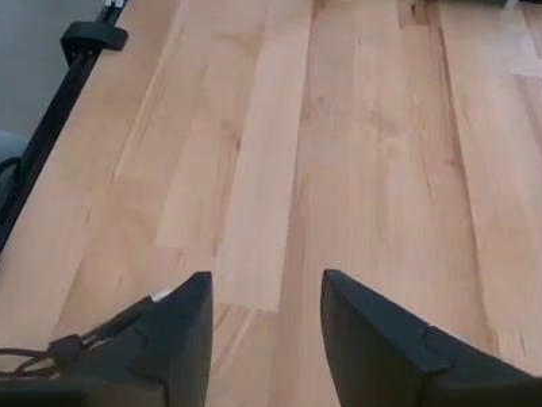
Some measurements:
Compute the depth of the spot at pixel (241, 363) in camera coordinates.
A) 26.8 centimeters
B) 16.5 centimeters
A
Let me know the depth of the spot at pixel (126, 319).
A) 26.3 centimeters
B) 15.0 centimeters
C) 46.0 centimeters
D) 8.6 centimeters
A
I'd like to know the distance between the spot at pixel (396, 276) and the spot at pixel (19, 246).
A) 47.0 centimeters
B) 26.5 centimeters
B
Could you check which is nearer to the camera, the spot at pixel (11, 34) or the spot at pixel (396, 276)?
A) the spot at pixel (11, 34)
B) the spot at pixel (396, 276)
B
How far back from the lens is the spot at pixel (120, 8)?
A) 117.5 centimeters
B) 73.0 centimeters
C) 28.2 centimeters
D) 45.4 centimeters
D
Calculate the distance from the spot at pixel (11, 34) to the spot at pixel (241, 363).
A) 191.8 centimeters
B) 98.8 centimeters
A
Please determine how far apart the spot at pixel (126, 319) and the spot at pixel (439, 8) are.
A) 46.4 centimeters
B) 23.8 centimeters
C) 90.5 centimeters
A
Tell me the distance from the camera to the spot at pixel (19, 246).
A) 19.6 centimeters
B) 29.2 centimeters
B
